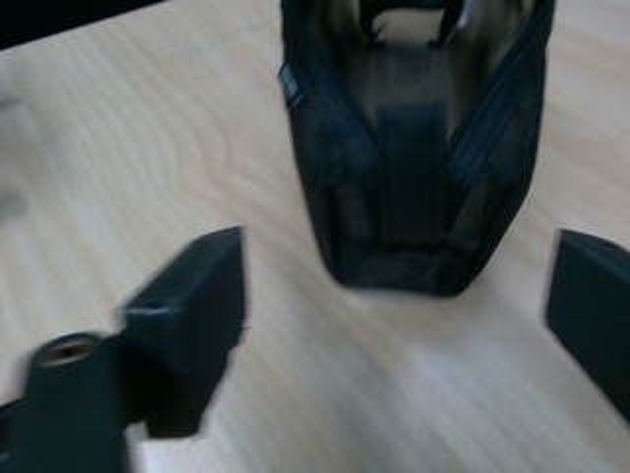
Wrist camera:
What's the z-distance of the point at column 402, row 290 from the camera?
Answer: The camera is 171 millimetres from the point at column 402, row 290.
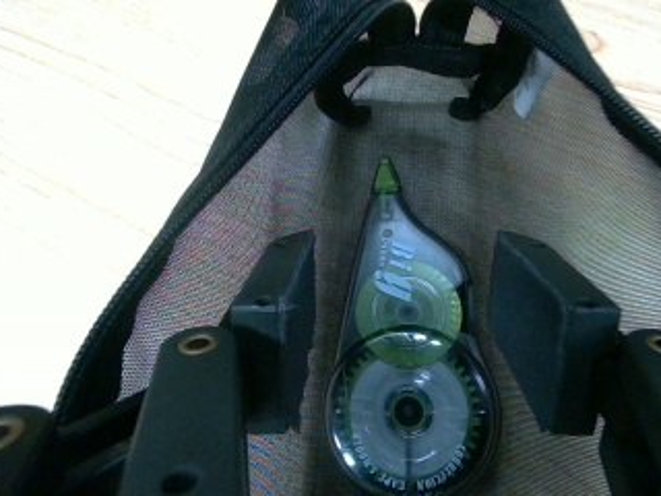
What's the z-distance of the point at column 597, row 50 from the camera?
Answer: The camera is 161 millimetres from the point at column 597, row 50.
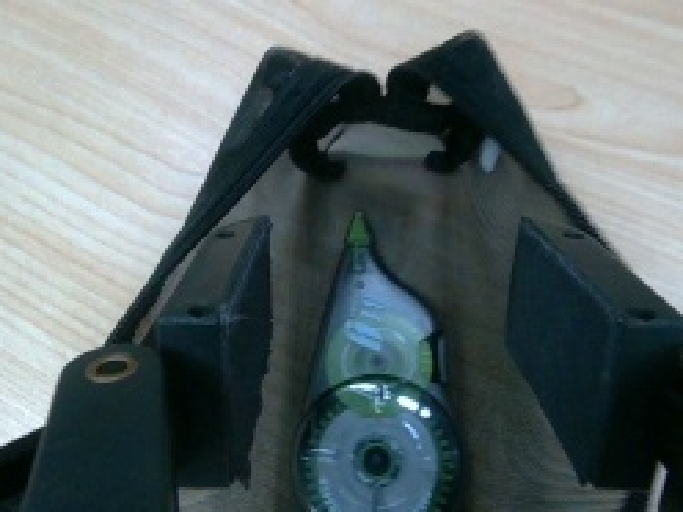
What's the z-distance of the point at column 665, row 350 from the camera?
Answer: The camera is 72 millimetres from the point at column 665, row 350.
